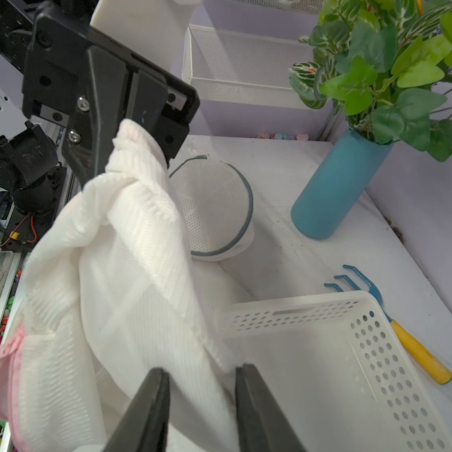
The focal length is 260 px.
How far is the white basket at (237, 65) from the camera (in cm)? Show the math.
Physical span ≈ 15.6 cm
Edges: (243, 103), (250, 34)
Span in pixels = √((250 − 243)² + (103 − 34)²) = 69 px
Distance = focal length × physical span / span in pixels = 260 × 15.6 / 69 = 58.8 cm
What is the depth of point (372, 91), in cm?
31.2
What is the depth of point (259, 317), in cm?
38.2
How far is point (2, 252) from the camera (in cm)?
44.4
